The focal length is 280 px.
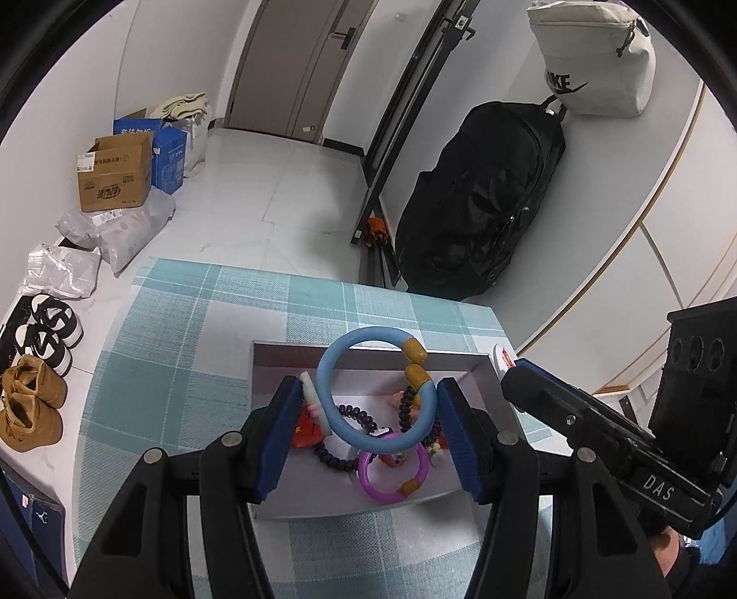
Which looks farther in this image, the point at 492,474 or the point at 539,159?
the point at 539,159

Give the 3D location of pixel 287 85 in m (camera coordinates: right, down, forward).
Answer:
(-0.619, -1.754, 1.583)

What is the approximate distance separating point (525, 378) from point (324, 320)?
18.9cm

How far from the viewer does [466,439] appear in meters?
0.08

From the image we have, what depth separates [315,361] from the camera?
17.4cm

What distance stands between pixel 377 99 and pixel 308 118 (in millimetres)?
561

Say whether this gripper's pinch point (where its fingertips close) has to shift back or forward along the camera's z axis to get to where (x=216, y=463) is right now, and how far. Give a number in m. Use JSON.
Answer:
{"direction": "back", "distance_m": 0.070}

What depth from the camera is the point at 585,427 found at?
0.280 feet

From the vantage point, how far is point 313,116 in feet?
5.97

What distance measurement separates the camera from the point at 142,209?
662 millimetres

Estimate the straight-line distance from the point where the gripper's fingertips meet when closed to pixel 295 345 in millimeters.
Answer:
52

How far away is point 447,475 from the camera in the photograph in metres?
0.19

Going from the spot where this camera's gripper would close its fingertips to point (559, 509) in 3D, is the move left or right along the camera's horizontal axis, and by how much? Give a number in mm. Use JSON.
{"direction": "right", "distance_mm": 54}

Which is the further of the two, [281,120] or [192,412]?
[281,120]

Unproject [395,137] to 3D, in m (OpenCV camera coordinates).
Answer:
(0.095, -0.602, 0.830)

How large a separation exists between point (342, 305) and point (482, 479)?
235 mm

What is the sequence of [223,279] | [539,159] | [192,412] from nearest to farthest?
[192,412]
[223,279]
[539,159]

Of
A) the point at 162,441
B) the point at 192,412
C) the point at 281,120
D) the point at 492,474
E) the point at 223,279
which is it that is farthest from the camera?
the point at 281,120

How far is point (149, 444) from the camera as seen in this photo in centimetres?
12.8

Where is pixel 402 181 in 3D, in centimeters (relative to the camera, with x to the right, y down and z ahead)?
(14.8, -57.2, 112.2)

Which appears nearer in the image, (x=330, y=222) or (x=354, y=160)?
(x=330, y=222)

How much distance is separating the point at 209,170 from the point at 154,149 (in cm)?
52.7

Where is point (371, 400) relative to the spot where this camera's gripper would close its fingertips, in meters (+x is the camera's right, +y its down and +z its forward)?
(0.003, 0.033, 0.087)

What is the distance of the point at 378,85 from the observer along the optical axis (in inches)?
65.46

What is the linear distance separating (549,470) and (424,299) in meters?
0.29

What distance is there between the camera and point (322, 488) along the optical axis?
0.16m

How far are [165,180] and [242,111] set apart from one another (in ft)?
4.55
